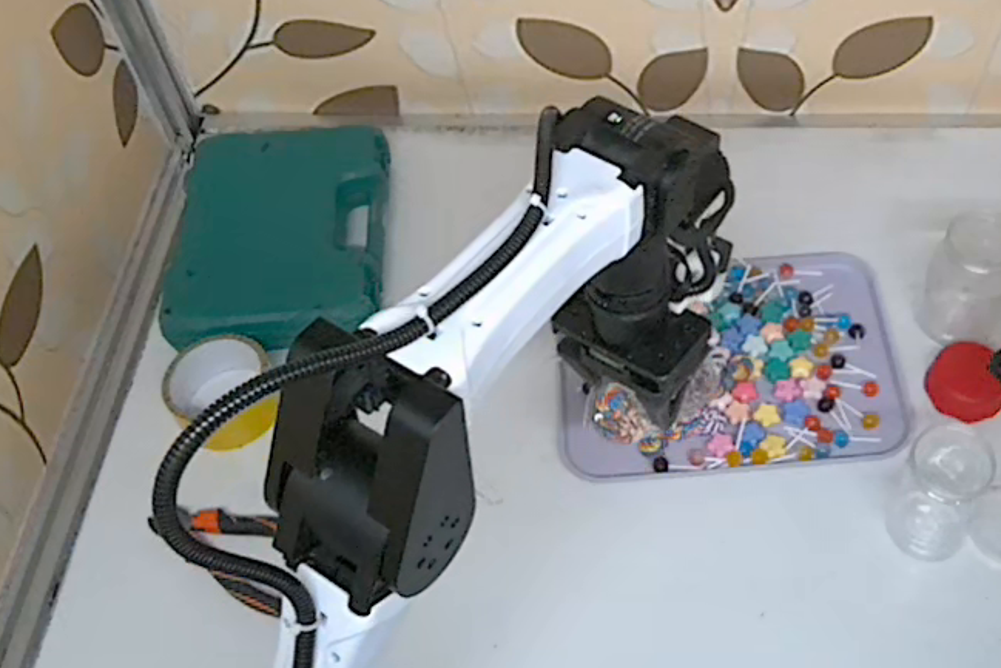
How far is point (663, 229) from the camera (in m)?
0.697
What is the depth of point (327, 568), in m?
0.591
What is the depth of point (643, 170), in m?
0.654
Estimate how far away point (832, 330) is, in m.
1.049
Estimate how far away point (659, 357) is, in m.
0.784
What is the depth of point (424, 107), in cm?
123.6
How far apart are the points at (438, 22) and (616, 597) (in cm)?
59.9
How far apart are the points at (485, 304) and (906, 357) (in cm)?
56.2
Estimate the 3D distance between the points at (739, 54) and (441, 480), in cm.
74.4
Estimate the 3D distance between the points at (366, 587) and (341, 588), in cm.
2.6
